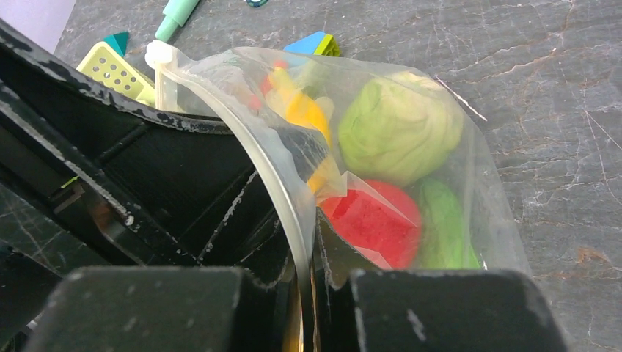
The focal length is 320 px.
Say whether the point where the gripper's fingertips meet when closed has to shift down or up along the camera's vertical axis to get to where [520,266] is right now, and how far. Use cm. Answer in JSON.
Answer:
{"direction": "down", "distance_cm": 5.6}

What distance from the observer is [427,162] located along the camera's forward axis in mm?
291

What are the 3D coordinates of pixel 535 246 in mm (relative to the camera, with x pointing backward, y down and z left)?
(-256, 57, -185)

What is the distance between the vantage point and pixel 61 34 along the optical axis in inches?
24.06

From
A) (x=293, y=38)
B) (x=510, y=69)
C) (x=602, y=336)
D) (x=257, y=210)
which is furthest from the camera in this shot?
(x=293, y=38)

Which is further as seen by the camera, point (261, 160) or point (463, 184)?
point (463, 184)

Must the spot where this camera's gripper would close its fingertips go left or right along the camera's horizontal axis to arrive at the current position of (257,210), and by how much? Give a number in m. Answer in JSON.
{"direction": "left", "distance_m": 0.018}

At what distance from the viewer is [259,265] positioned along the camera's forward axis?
0.261ft

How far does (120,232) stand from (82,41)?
0.678m

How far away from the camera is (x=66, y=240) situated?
0.082m

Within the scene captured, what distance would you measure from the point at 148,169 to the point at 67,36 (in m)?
0.712

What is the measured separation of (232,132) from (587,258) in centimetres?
28.5

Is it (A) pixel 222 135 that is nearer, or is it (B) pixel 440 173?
(A) pixel 222 135

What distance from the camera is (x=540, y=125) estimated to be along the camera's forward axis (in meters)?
0.276

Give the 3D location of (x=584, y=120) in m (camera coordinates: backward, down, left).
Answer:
(-0.265, -0.048, -0.232)

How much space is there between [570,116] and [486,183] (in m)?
0.089

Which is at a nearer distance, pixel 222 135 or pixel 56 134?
pixel 56 134

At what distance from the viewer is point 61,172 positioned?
3.05 inches

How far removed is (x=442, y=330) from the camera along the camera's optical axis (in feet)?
0.098

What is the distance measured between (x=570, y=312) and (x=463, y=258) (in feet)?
0.265

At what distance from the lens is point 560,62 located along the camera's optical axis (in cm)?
28.3

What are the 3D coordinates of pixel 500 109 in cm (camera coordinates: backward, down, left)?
(-29.2, -6.3, -17.7)

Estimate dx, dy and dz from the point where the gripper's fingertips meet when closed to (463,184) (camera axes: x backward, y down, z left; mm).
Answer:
(-134, -10, -140)

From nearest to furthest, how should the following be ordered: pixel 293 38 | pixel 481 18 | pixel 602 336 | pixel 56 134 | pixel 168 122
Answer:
pixel 56 134
pixel 168 122
pixel 602 336
pixel 481 18
pixel 293 38

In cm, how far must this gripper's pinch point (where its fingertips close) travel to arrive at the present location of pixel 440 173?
18.8

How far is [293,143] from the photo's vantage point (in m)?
0.138

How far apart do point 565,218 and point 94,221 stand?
31.5 cm
